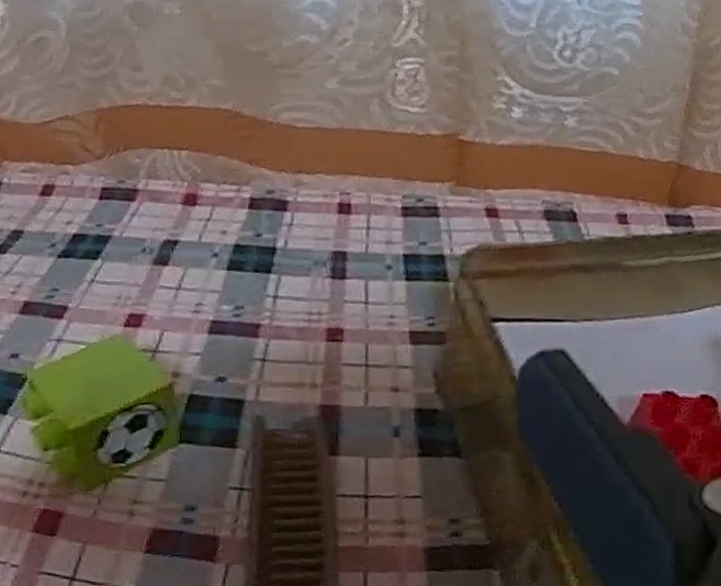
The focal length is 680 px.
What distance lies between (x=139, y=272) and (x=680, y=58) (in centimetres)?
32.2

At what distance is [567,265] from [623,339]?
0.045 meters

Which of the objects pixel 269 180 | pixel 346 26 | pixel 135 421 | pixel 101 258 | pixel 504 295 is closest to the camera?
pixel 135 421

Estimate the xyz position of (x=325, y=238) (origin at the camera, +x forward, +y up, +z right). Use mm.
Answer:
(347, 28, -18)

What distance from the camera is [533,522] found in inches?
6.75

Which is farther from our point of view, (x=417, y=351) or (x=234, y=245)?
(x=234, y=245)

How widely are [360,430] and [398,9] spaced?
0.706 feet

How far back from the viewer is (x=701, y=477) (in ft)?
0.621

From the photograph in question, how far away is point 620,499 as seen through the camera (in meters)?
0.082

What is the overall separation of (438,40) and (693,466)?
0.822 feet

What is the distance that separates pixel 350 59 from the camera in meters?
0.347

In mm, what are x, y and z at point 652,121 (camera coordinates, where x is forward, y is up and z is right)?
(374, 95, 181)

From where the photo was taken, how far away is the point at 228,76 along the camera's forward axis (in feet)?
1.205

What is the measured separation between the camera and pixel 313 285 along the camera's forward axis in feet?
1.021

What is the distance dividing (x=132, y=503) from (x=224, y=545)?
33 millimetres

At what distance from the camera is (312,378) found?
0.260 meters

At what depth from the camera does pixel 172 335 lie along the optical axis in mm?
271

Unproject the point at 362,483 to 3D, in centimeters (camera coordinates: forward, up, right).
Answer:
(21.9, -6.4, 0.2)

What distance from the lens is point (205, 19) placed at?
35.0 cm

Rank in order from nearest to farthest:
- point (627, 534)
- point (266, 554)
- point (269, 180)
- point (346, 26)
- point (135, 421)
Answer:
1. point (627, 534)
2. point (266, 554)
3. point (135, 421)
4. point (346, 26)
5. point (269, 180)

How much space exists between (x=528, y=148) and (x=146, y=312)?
0.241 meters

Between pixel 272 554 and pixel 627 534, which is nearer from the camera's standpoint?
pixel 627 534
